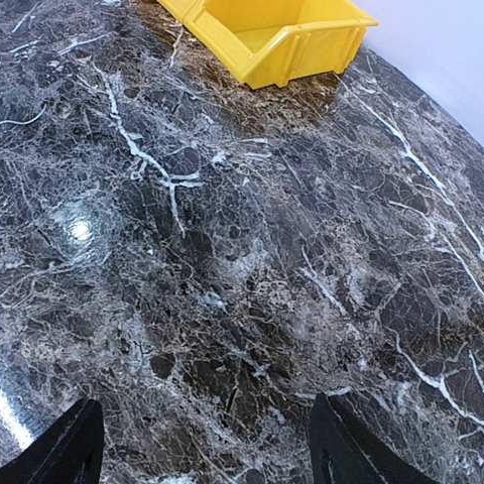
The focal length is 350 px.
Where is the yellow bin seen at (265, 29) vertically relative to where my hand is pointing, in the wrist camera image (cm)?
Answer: up: 16.8
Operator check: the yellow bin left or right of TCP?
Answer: right
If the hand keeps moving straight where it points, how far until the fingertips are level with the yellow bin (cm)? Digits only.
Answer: 39.3
